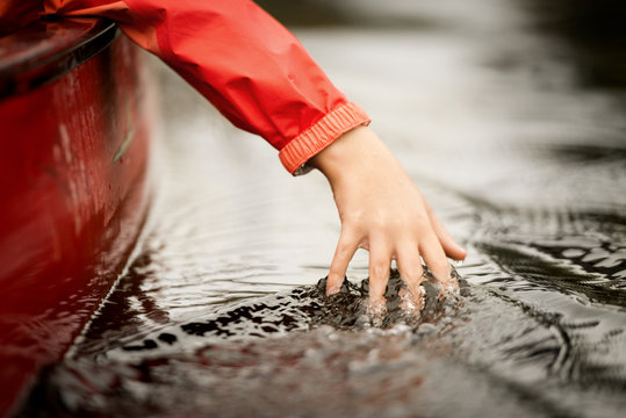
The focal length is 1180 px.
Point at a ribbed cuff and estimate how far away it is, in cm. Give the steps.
Pixel: (322, 135)
Edge pixels: (282, 163), (361, 108)
Size in pixels = √((361 - 282)² + (163 - 108)²) = 96 px
Real size ≈ 8.0 cm
Depth = focal length · real size / size in pixels = 1180 · 8.0 / 96 = 98.3 cm
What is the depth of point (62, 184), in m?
0.942
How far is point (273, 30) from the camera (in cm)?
101.0
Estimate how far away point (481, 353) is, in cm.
93.0
